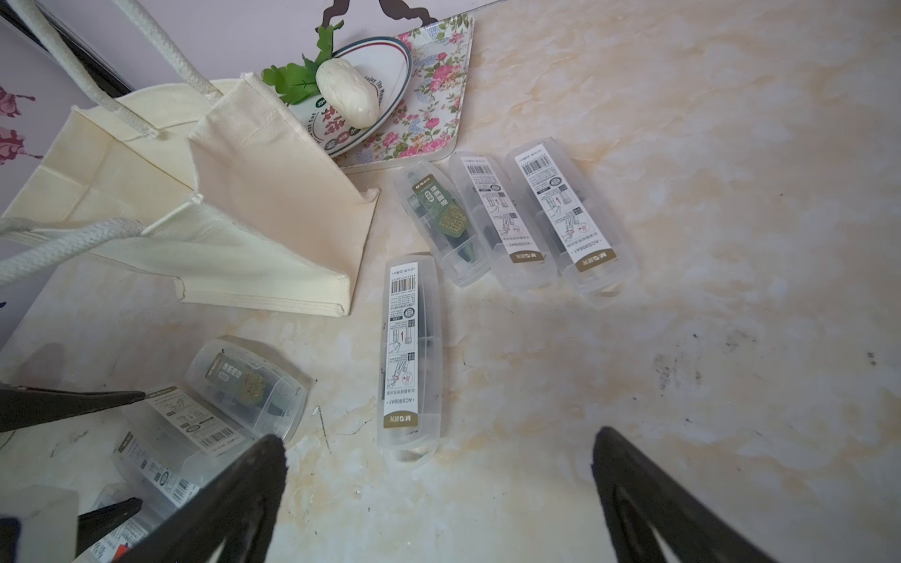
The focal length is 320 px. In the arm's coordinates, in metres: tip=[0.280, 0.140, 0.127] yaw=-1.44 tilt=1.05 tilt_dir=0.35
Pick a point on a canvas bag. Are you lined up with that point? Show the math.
Canvas bag: pixel (220, 151)
Going straight down, the gripper lands at: (509, 465)
Gap right in the image: about -0.142 m
Gap up in the image: about 0.159 m
Image right, in the arm's axes = (cos(yaw), sin(yaw)) = (cos(-1.44), sin(-1.44)) = (0.130, -0.991)
Image up, in the arm's axes = (-sin(yaw), cos(yaw)) = (0.991, 0.130)
Move = gap right * image right + gap up * image up = -0.142 * (0.130, -0.991) + 0.159 * (0.991, 0.130) = (0.139, 0.161) m
Goal = tip + move = (0.280, 0.140) + (0.139, 0.161) = (0.419, 0.301) m
Distance to move = sqrt(0.139^2 + 0.161^2) = 0.213 m
Lined up (within 0.02 m)? 0.213 >= 0.02, so no
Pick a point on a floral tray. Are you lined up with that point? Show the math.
Floral tray: pixel (417, 133)
Going straight down, the gripper lands at: (509, 465)
Gap right in the image: about -0.063 m
Gap up in the image: about 0.290 m
Image right, in the arm's axes = (cos(yaw), sin(yaw)) = (cos(-1.44), sin(-1.44)) = (0.130, -0.991)
Image up, in the arm's axes = (-sin(yaw), cos(yaw)) = (0.991, 0.130)
Move = gap right * image right + gap up * image up = -0.063 * (0.130, -0.991) + 0.290 * (0.991, 0.130) = (0.279, 0.100) m
Goal = tip + move = (0.280, 0.140) + (0.279, 0.100) = (0.559, 0.240) m
Distance to move = sqrt(0.279^2 + 0.100^2) = 0.296 m
Lined up (within 0.02 m)? 0.296 >= 0.02, so no
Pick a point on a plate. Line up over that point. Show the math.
Plate: pixel (380, 57)
Going straight down, the gripper lands at: (509, 465)
Gap right in the image: about -0.110 m
Gap up in the image: about 0.421 m
Image right, in the arm's axes = (cos(yaw), sin(yaw)) = (cos(-1.44), sin(-1.44)) = (0.130, -0.991)
Image up, in the arm's axes = (-sin(yaw), cos(yaw)) = (0.991, 0.130)
Move = gap right * image right + gap up * image up = -0.110 * (0.130, -0.991) + 0.421 * (0.991, 0.130) = (0.403, 0.164) m
Goal = tip + move = (0.280, 0.140) + (0.403, 0.164) = (0.683, 0.304) m
Distance to move = sqrt(0.403^2 + 0.164^2) = 0.435 m
Already lined up (within 0.02 m)? 0.435 >= 0.02, so no
